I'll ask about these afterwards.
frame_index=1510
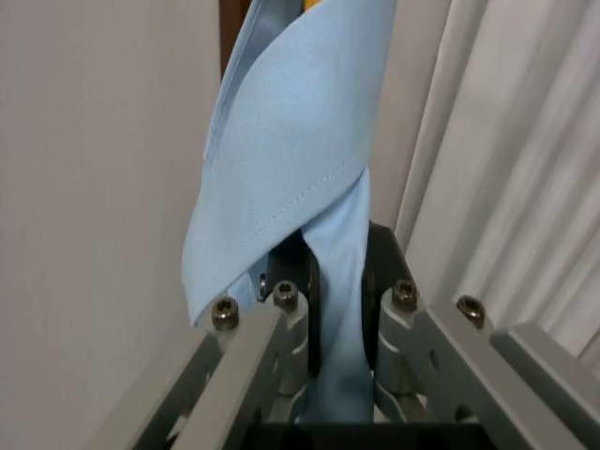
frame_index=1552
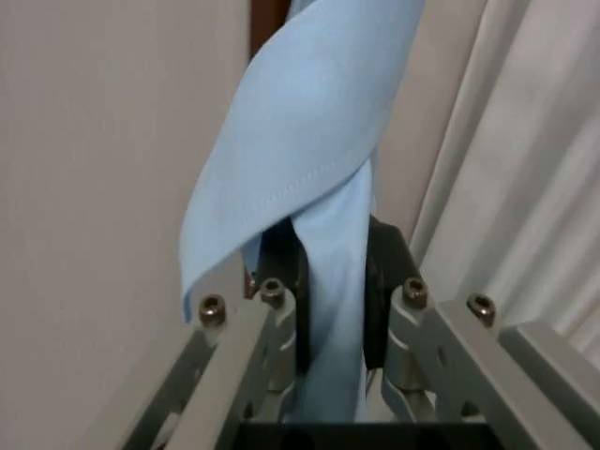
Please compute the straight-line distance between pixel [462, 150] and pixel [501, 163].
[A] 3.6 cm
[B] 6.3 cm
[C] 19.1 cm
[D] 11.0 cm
[B] 6.3 cm
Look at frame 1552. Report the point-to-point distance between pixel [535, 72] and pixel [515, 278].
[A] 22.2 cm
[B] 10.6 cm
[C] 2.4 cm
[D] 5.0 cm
[A] 22.2 cm
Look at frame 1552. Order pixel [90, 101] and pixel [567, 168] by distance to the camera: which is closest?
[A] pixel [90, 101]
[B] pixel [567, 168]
[A] pixel [90, 101]
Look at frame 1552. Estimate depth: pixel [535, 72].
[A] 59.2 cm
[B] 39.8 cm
[B] 39.8 cm
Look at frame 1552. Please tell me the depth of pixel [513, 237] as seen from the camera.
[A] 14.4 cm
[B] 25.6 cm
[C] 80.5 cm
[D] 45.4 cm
[D] 45.4 cm
